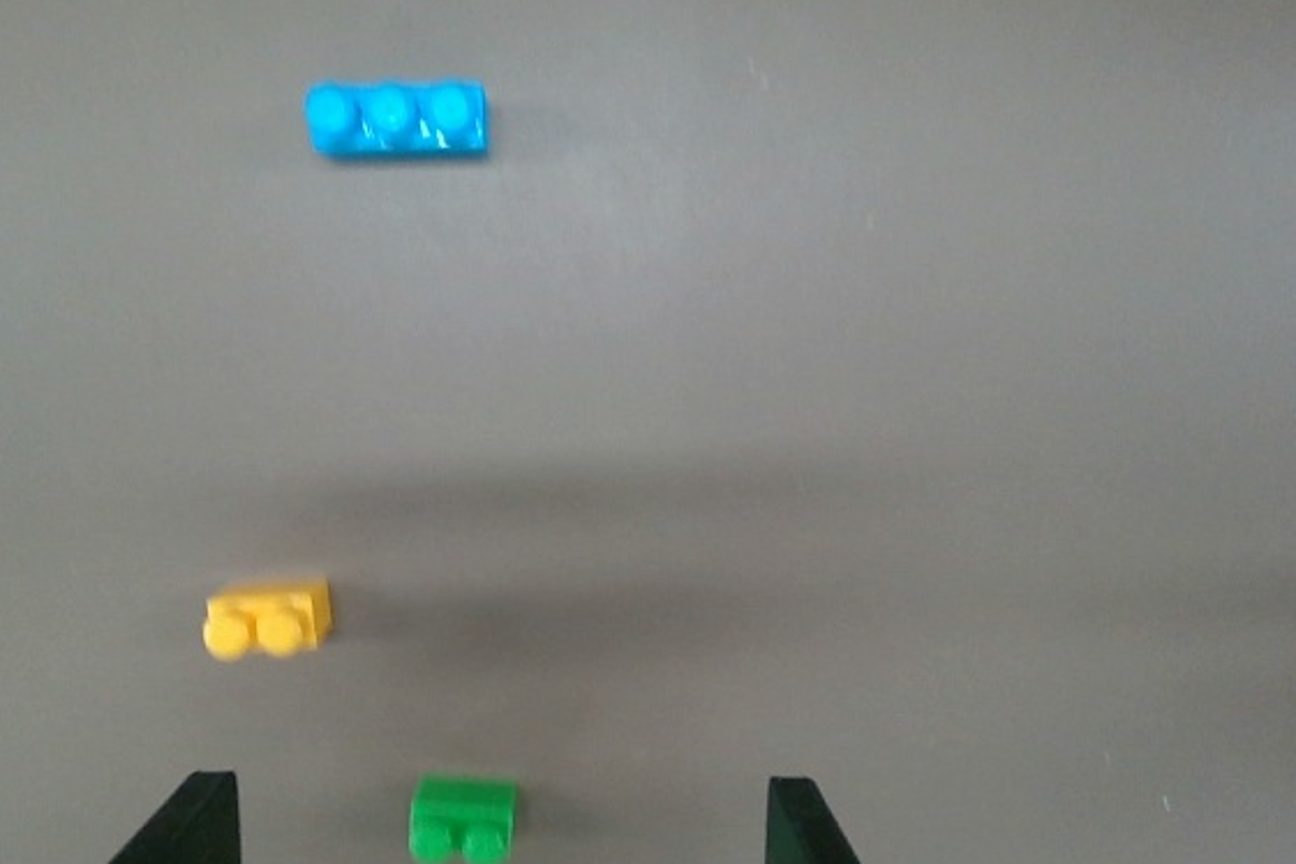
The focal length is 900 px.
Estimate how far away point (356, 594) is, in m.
0.567
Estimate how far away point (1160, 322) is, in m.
0.537
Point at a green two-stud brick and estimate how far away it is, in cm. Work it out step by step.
Position in the image: (465, 818)
Opposite edges: (410, 819), (514, 827)
Size in pixels = sqrt((514 - 410)**2 + (827 - 819)**2) = 104 px
Real size ~ 6.5 cm
Depth = focal length * real size / size in pixels = 900 * 6.5 / 104 = 56.2 cm
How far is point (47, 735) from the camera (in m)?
0.585
